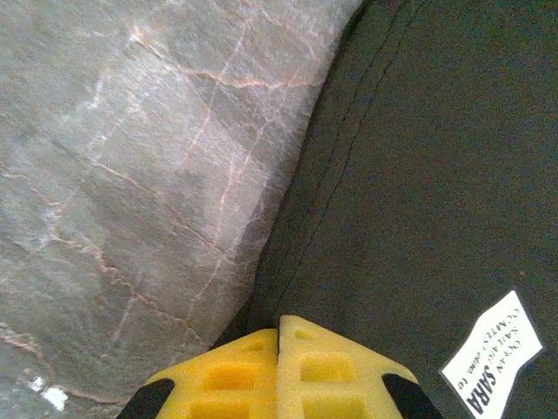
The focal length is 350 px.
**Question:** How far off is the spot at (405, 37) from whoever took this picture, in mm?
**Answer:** approx. 120 millimetres

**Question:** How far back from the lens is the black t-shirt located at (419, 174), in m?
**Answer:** approx. 0.123 metres

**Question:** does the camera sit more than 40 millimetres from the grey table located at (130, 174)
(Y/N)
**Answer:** Y

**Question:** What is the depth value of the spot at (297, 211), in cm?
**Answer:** approx. 10.7 centimetres

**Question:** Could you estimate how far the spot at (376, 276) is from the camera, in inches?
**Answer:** approx. 4.5 inches

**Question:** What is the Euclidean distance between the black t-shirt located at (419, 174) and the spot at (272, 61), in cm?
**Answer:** approx. 6.4 centimetres

